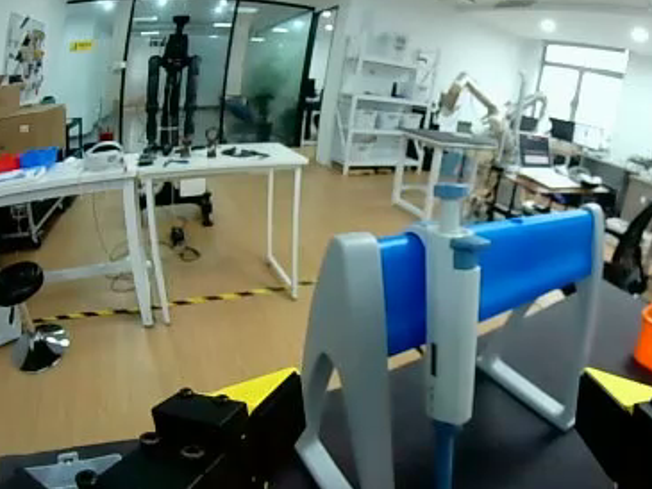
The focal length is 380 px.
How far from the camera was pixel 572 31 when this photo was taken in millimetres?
3916

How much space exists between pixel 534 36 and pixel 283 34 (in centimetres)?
403.9

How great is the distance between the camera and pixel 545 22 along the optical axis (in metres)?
3.979

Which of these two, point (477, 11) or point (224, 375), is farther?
point (477, 11)

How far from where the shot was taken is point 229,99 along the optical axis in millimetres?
5276

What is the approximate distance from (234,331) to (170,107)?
1.767m

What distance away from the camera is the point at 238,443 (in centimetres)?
7.4

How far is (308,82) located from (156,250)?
4.735m

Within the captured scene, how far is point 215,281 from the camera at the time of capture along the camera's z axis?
2165mm

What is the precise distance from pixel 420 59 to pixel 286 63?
2080 mm

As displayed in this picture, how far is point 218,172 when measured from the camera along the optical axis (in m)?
1.550

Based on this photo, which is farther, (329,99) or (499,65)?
(499,65)

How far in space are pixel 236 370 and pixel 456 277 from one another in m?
1.500

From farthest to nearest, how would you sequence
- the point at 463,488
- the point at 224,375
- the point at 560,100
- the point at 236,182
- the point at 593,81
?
the point at 560,100, the point at 593,81, the point at 236,182, the point at 224,375, the point at 463,488

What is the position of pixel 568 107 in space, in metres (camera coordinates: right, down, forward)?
(3.754, -2.252, 4.876)

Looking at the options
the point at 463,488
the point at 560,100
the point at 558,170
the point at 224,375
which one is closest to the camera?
the point at 463,488

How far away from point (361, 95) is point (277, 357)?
3573mm

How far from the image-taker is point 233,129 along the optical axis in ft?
18.015

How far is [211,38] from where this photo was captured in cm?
476.7

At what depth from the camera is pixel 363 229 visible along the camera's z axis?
300.5cm

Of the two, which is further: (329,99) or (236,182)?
(329,99)

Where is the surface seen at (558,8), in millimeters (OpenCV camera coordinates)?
(2432, -2777, 3113)

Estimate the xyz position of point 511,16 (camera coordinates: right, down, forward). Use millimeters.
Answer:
(2414, -3309, 4230)
